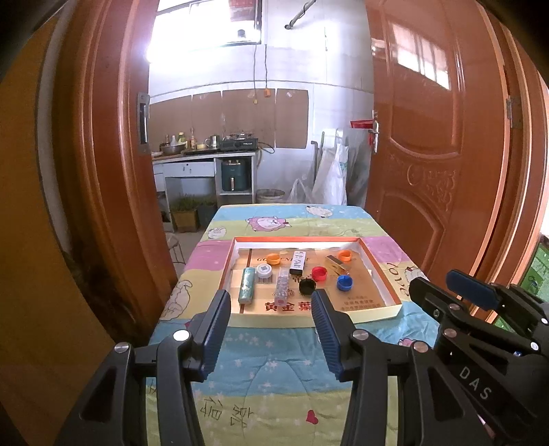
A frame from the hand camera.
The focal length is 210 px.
less depth (the kitchen counter at column 205, row 156 vs the shallow orange-rimmed box lid at column 381, row 274)	shallow orange-rimmed box lid
the gold box at column 334, row 264 distance from lens (cm)	40.8
Euclidean distance the kitchen counter at column 205, row 156 to the teal tube at column 246, row 284 (cm)	153.6
the cartoon-print quilt at column 274, row 377 distance from viewpoint (cm)	22.6
point column 289, row 290 or point column 111, row 286 farther away	point column 289, row 290
Euclidean distance the gold box at column 334, row 264 to the shallow orange-rimmed box lid at column 381, row 274 (cm)	9.7
